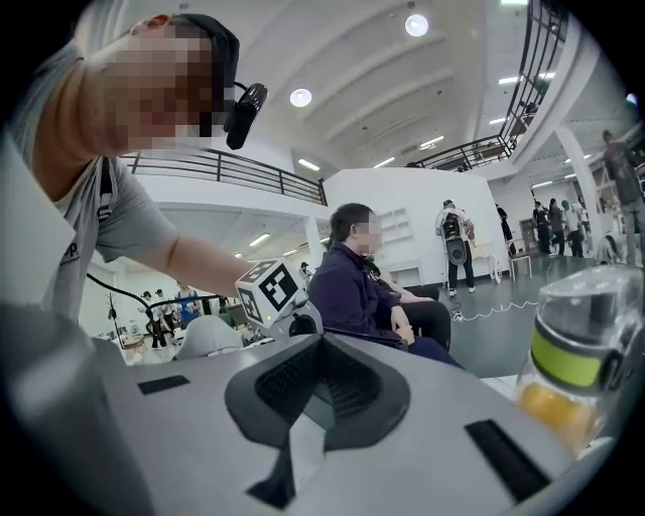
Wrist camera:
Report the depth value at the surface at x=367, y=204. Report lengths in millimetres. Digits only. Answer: 3590
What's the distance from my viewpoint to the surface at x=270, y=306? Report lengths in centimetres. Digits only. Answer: 19.9
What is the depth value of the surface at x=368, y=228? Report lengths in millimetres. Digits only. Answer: 724
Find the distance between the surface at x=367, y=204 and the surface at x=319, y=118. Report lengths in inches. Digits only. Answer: 155.9
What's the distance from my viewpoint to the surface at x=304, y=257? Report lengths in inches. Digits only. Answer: 313.6
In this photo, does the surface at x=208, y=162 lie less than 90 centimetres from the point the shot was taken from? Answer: no
